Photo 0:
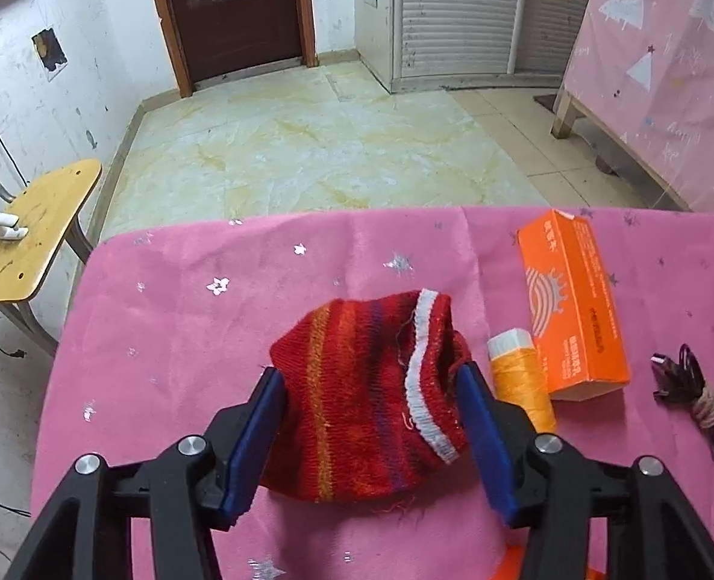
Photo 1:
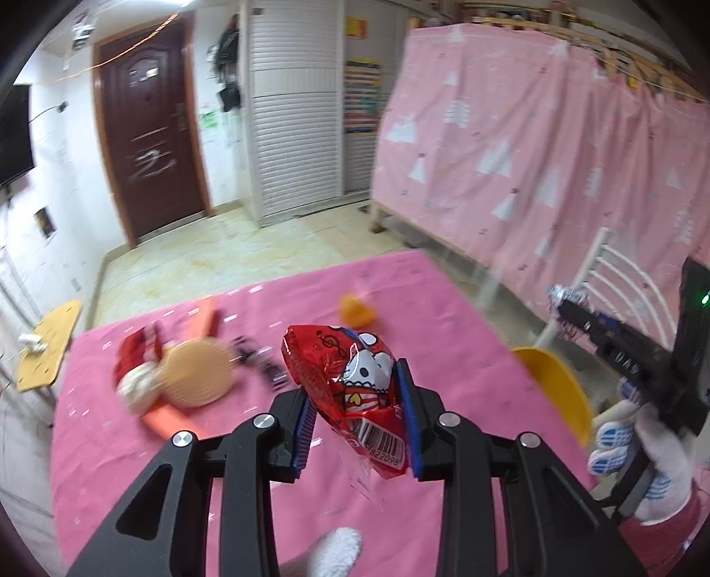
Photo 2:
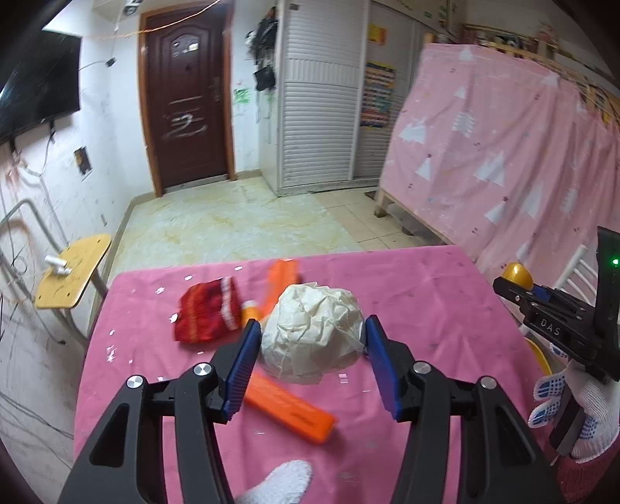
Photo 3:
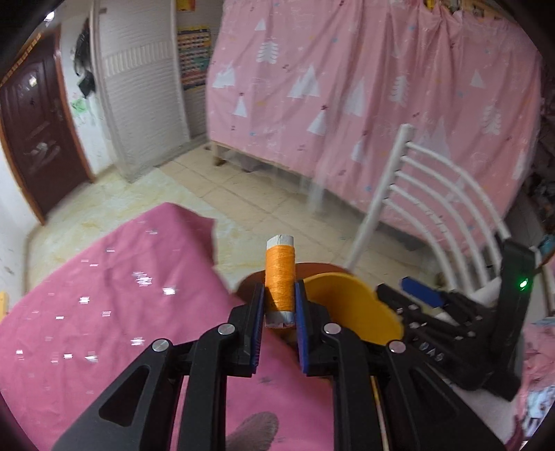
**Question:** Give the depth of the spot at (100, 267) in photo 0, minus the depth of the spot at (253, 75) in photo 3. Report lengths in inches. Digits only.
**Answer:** -33.0

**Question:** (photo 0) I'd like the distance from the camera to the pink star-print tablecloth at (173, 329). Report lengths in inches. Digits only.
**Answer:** 6.0

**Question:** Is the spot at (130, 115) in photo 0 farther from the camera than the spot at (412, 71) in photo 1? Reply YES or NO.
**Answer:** YES

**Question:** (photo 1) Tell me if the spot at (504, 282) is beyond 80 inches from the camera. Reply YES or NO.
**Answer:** NO

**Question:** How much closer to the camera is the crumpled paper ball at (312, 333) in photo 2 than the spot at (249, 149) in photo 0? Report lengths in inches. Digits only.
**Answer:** 55.1

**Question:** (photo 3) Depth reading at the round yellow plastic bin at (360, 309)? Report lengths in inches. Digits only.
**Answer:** 13.5

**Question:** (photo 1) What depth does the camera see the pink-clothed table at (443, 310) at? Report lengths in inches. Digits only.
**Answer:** 12.6

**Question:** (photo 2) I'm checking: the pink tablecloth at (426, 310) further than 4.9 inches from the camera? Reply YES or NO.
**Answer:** YES

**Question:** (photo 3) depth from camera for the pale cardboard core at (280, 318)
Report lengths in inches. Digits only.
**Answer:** 4.2

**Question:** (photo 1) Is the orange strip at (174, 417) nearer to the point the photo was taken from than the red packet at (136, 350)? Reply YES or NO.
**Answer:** YES

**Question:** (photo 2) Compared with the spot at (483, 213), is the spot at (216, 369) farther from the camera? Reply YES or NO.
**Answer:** NO

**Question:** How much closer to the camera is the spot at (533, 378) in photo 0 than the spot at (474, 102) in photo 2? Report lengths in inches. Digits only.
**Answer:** 30.2

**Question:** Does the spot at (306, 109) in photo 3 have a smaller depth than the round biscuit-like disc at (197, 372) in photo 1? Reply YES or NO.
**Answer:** NO

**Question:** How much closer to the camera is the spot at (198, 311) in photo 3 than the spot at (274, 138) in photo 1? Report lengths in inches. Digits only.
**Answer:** 55.0

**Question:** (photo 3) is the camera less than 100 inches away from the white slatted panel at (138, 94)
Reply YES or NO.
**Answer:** YES

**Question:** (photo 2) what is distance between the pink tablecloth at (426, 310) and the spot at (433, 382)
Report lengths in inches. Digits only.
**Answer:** 8.9

